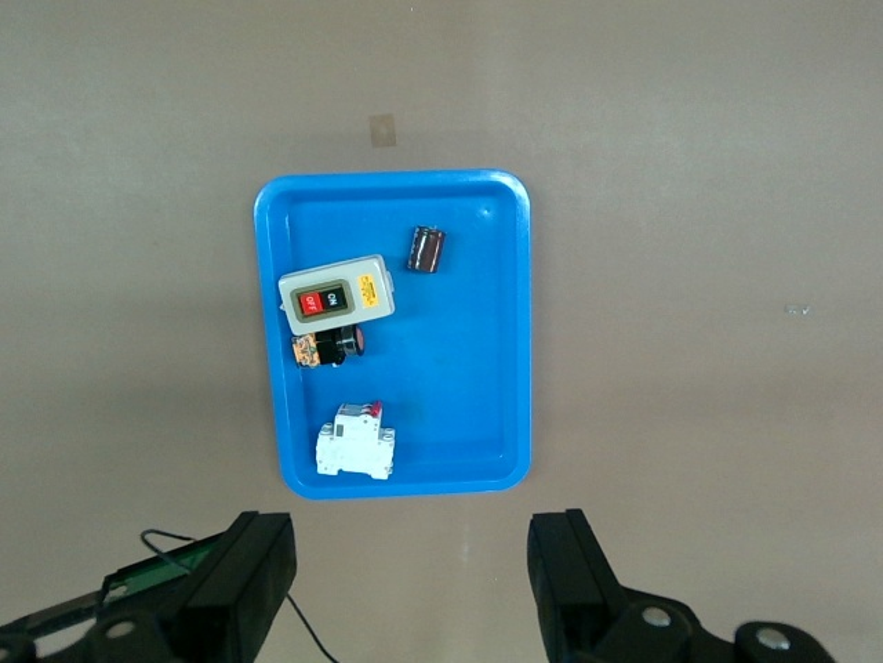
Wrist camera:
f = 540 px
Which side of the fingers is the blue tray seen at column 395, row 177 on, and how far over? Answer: left: 3.8 centimetres
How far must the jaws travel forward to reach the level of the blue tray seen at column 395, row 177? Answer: 35.4 centimetres
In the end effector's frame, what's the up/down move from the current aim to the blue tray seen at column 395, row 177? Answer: up: 18.2 centimetres
